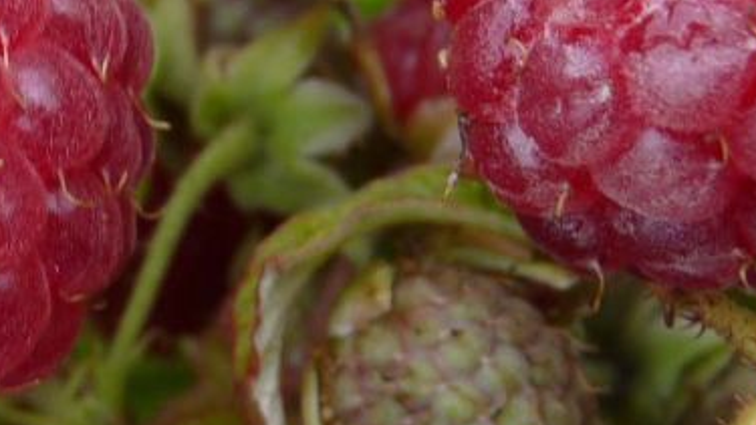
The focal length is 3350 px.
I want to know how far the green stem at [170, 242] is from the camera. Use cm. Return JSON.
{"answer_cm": 12.4}
